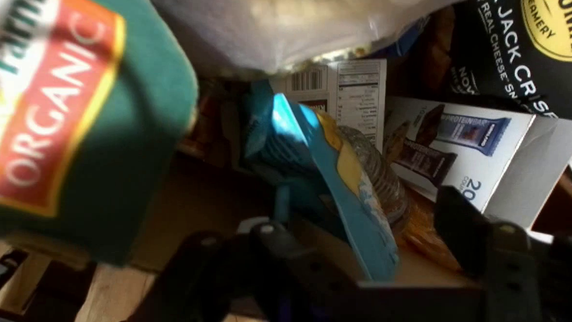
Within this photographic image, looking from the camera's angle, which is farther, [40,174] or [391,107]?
[391,107]

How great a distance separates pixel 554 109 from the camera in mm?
301

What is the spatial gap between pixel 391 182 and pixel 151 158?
275mm

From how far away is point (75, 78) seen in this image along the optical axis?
0.119 m

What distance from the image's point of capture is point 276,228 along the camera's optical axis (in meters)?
0.121

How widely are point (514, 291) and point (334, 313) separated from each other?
4.4cm

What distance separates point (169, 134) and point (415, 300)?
0.099 m

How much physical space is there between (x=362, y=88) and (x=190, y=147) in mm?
187

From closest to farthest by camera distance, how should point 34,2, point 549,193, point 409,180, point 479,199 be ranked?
point 34,2, point 549,193, point 479,199, point 409,180

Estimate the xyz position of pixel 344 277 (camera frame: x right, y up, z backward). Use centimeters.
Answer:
(1.5, -2.9, -9.0)

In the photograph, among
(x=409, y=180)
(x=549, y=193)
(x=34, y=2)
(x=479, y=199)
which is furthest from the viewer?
(x=409, y=180)

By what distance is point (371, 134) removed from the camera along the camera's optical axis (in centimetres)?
38.5

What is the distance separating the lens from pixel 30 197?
122 mm

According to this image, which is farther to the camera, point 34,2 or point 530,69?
point 530,69

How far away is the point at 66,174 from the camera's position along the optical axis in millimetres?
124

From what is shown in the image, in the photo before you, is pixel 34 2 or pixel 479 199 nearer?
pixel 34 2

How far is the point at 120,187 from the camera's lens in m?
0.131

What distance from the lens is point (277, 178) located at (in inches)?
10.23

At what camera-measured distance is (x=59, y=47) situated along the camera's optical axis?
0.116m

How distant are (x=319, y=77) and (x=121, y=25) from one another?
23.7 cm

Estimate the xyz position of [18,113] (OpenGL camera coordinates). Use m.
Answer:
(-0.085, 0.015, -0.116)

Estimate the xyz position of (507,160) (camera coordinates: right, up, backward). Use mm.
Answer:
(168, 1, -265)

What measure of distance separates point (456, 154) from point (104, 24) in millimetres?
285
